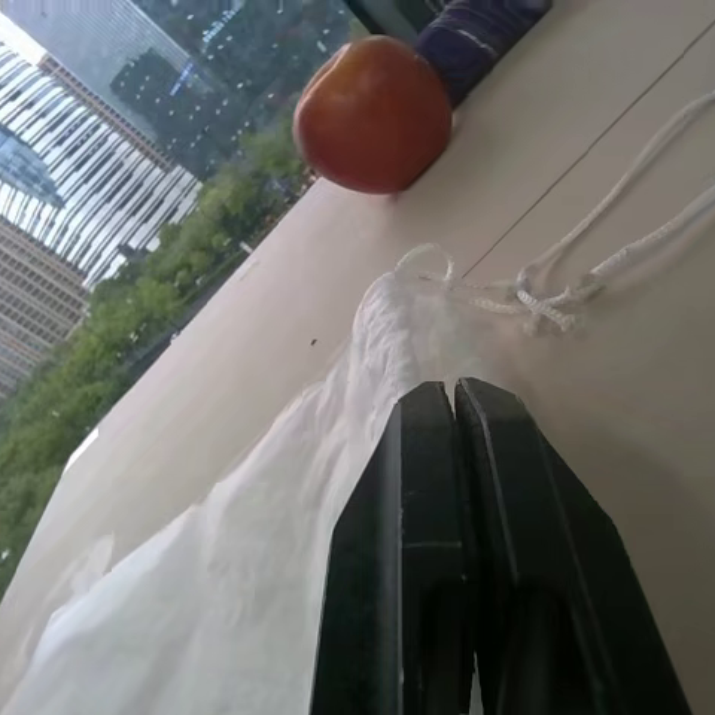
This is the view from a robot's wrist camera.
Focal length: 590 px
If you were aiming the camera, would you swing it left or right to put the drawstring bag at pixel (200, 624) dead centre?

left

Sliding the camera sideways to get the drawstring bag at pixel (200, 624) out of the shot quickest, which way should it move, right or left?

right

